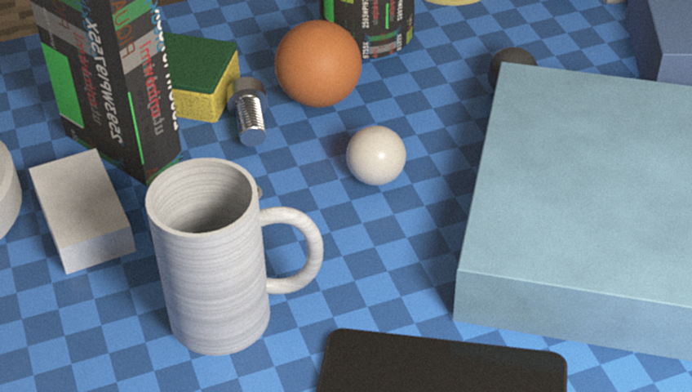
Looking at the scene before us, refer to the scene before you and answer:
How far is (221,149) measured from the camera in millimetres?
833

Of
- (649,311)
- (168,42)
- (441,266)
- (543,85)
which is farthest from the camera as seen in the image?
(168,42)

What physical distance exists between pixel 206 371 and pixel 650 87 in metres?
0.37

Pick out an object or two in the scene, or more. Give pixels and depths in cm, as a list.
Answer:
- bolt (248,109): 82.8 cm
- ball (375,155): 77.3 cm

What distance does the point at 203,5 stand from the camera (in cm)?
96.3

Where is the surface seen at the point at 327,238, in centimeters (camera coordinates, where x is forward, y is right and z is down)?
(76.7, -1.3, 3.0)

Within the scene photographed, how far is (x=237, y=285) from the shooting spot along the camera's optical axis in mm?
659

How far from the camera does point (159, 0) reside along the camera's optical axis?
7.033ft

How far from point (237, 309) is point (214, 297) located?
21 millimetres

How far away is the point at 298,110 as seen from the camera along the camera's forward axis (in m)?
0.86

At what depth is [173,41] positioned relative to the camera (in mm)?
870

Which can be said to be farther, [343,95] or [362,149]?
[343,95]

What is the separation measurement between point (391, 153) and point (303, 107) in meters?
0.12

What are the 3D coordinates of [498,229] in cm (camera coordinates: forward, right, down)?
(70.1, 9.6, 2.1)

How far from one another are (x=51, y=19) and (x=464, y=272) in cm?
32.9

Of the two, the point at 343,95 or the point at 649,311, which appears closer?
the point at 649,311

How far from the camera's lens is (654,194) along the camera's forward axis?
0.72 metres

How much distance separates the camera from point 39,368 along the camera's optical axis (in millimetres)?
694
